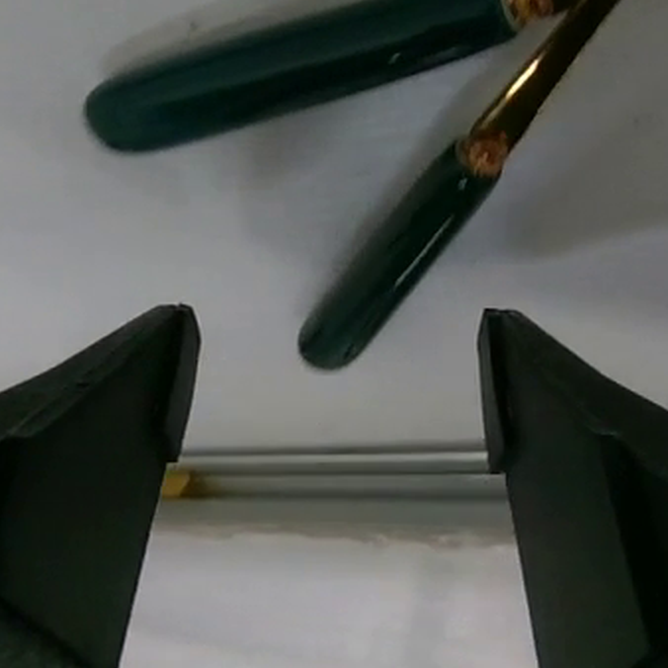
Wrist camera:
the spoon at pixel x=566, y=56 z distance from camera	110mm.
lateral correction for the spoon at pixel x=566, y=56	Right: 34mm.
